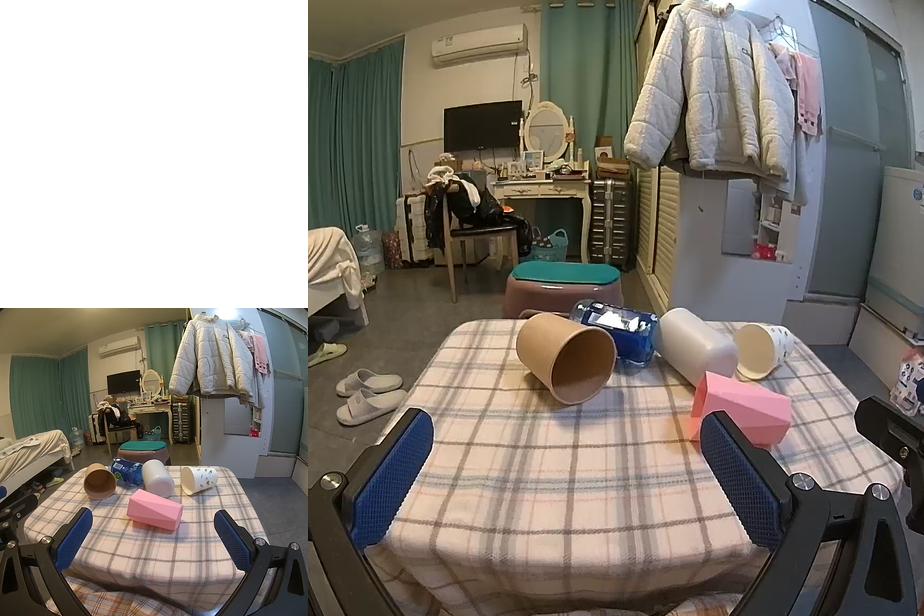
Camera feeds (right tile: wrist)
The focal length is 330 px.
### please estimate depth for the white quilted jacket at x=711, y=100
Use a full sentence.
The depth at the white quilted jacket at x=711, y=100 is 3.0ft.

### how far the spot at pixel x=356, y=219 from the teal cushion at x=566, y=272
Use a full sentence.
The vector from the spot at pixel x=356, y=219 to the teal cushion at x=566, y=272 has a length of 10.5ft.

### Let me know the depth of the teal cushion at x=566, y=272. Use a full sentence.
The z-distance from the camera to the teal cushion at x=566, y=272 is 3.0ft.

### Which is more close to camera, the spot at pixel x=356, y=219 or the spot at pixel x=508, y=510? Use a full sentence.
Of the two, the spot at pixel x=356, y=219 and the spot at pixel x=508, y=510, the one nearest the camera is the spot at pixel x=508, y=510.

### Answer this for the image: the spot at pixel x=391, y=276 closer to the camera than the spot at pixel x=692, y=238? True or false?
False.

